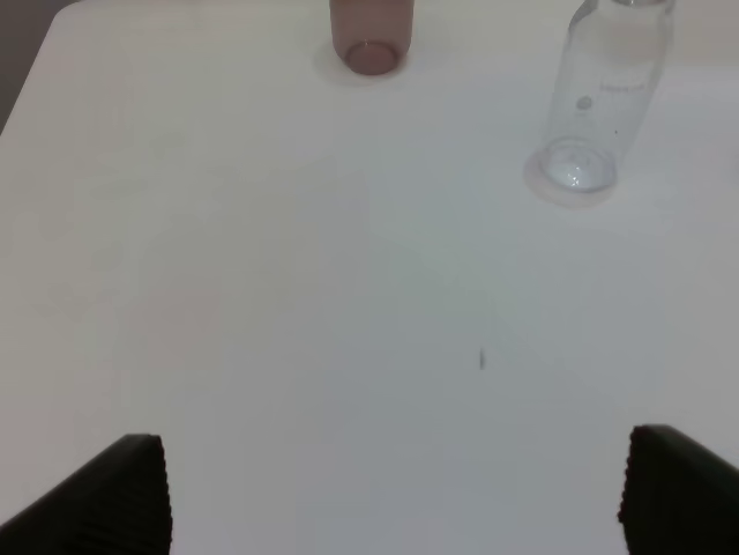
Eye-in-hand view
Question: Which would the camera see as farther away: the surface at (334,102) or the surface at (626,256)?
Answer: surface at (334,102)

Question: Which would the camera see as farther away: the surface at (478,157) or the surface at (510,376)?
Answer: surface at (478,157)

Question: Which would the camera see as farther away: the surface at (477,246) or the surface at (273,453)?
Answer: surface at (477,246)

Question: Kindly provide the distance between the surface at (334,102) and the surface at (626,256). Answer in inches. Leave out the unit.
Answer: 9.6

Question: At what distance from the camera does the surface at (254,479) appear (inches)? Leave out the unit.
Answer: 13.7

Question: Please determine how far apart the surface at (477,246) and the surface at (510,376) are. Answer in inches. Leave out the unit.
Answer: 3.8

